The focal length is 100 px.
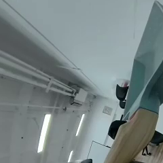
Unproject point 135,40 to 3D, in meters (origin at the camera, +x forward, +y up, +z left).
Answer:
(0.771, 0.358, -0.411)

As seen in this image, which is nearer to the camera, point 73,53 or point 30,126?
point 73,53

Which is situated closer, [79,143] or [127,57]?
[127,57]

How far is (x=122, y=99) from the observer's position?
1598 millimetres

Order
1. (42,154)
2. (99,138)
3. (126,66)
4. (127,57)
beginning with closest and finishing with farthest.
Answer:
1. (127,57)
2. (126,66)
3. (42,154)
4. (99,138)

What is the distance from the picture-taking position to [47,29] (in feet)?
3.898

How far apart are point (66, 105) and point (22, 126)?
84.13 inches

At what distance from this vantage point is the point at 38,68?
3.254 m

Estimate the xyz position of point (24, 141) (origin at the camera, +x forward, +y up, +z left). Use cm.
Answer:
(303.3, -184.5, 206.6)

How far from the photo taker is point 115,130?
6.835 ft

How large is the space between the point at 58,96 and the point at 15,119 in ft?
6.028

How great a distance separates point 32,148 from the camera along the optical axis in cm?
335.0

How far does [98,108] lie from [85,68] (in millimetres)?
3404

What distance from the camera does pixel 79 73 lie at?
108.52 inches

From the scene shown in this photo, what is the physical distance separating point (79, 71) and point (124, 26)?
1878 mm

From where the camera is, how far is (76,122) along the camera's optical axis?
17.758ft

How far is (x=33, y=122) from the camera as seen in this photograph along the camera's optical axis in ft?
11.038

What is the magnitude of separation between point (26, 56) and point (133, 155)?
318.3 centimetres

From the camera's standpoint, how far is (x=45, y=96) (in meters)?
3.700

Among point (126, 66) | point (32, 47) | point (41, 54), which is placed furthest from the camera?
point (41, 54)

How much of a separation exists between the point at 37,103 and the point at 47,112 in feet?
2.164

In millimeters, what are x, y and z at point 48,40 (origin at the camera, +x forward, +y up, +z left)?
(1473, 566, 457)

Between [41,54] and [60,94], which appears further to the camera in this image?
[60,94]
